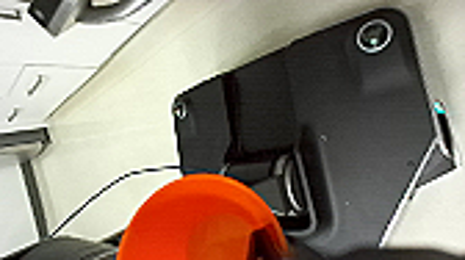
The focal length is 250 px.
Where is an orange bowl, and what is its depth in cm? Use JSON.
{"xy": [200, 222], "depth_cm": 17.0}
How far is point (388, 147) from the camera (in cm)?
43.8
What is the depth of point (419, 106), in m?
0.407
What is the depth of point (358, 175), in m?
0.466
